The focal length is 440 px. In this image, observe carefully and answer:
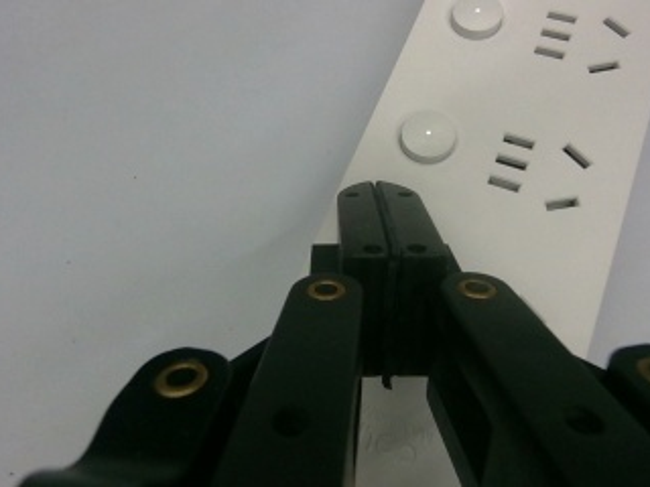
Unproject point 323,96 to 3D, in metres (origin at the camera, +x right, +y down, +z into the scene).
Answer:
(0.000, -0.056, 0.169)

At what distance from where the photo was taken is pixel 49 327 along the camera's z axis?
15.6 cm

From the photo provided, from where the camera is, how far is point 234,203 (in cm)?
16.0

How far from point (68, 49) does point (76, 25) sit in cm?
1.4

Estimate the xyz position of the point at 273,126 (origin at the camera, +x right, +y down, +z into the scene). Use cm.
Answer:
(-1.9, -4.4, 16.8)

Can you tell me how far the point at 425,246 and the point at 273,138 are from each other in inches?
4.00

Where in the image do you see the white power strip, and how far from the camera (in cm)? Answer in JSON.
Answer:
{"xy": [533, 153], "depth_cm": 11.4}

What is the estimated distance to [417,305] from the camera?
0.080 m

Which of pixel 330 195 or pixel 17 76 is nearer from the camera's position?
pixel 330 195

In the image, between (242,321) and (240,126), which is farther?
(240,126)

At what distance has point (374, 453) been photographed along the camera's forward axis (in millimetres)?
87

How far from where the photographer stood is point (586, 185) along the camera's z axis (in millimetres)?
109

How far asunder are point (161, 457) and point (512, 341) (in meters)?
0.048

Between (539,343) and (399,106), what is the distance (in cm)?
8.5

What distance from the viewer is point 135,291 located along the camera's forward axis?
0.508 ft

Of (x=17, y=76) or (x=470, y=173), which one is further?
(x=17, y=76)

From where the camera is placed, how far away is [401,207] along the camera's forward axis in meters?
0.094

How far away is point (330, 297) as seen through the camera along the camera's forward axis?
0.239 feet
